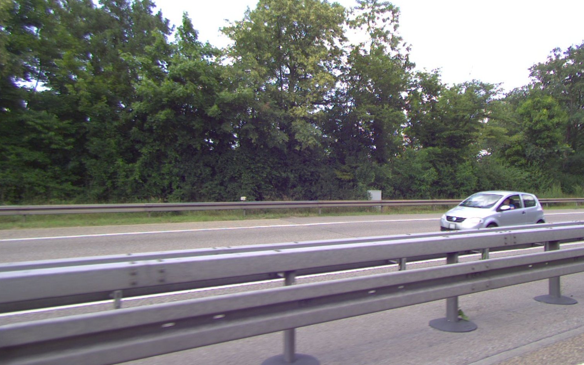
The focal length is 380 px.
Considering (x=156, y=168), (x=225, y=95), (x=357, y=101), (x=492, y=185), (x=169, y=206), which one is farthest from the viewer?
(x=492, y=185)

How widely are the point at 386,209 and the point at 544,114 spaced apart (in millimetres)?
20458

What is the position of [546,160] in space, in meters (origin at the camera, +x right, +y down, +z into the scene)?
(22.98, -1.92, 32.83)

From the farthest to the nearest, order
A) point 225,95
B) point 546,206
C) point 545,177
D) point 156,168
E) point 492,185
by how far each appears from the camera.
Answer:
point 545,177, point 492,185, point 156,168, point 225,95, point 546,206

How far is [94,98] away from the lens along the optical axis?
1774 centimetres

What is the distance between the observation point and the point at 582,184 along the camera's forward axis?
36.0 meters

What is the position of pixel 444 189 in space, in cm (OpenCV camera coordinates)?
(1131, 52, 2747)

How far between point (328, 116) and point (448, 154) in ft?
32.1

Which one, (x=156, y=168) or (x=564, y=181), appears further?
(x=564, y=181)

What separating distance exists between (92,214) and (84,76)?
5.98m

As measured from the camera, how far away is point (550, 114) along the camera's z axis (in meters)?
33.2

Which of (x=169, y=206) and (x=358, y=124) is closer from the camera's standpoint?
(x=169, y=206)

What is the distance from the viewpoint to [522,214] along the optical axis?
11.9m

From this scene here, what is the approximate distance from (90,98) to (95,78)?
1132mm

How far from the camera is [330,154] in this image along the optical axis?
98.4ft

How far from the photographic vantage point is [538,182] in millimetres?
32370

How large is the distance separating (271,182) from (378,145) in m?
7.85

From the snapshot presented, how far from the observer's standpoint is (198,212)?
1753 cm

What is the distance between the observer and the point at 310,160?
21.9 m

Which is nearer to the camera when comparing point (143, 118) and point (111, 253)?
point (111, 253)

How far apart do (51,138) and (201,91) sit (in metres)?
6.47

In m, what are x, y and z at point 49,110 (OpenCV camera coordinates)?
(-10.20, -2.92, 16.74)

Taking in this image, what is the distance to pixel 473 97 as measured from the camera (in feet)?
85.1
